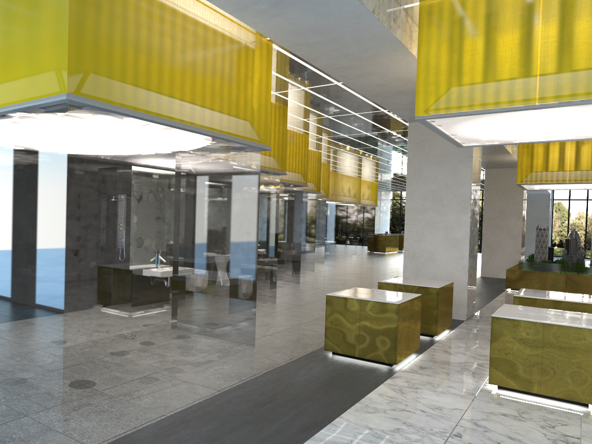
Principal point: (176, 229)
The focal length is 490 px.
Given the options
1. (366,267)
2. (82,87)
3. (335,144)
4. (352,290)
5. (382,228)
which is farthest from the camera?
(382,228)

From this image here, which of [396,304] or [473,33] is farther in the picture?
[396,304]

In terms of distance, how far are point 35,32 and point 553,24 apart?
6.81 meters

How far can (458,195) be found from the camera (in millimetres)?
13146

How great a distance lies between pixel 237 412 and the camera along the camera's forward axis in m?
6.39

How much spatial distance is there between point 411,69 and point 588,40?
3001 mm

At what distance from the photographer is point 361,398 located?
7051 millimetres

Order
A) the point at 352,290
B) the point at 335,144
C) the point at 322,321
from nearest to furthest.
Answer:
the point at 352,290 → the point at 322,321 → the point at 335,144

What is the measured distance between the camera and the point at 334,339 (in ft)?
29.8

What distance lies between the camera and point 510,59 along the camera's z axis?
270 inches

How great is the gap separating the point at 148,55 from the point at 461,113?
183 inches

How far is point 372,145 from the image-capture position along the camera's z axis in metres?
21.7

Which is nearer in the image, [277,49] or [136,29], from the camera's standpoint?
[136,29]

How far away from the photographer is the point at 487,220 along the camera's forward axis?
80.3ft

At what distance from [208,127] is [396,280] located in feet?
21.6

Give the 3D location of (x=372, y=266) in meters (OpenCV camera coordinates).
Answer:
(11.39, 2.13, 28.63)

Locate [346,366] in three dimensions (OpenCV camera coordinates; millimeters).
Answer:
(2959, 2380, 8589)

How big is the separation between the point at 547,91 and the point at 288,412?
5512 millimetres

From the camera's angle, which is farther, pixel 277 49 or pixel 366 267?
pixel 366 267

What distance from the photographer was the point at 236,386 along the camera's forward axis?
24.2 feet

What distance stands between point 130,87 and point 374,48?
425cm

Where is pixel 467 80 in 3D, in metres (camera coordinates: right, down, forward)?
(4.26, -2.18, 7.19)

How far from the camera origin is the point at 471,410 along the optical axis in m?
6.68
